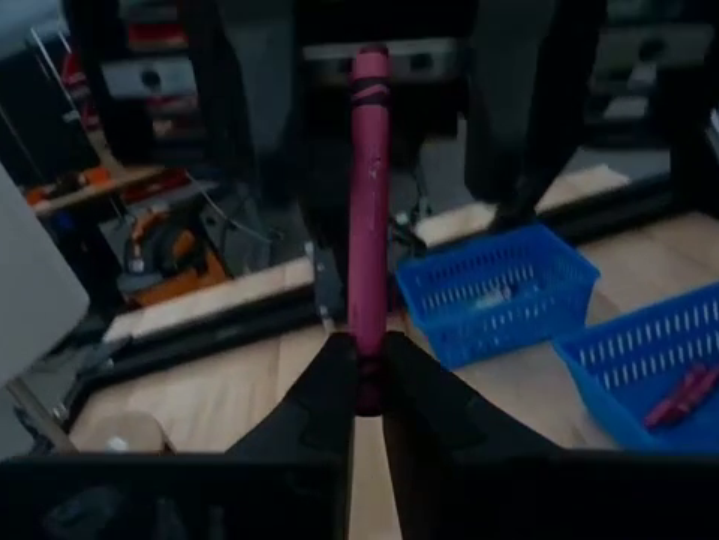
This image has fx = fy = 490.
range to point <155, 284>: 1.927m
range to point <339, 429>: 0.064m
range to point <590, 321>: 0.437m
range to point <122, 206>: 3.588m
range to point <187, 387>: 0.523m
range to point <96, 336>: 2.521m
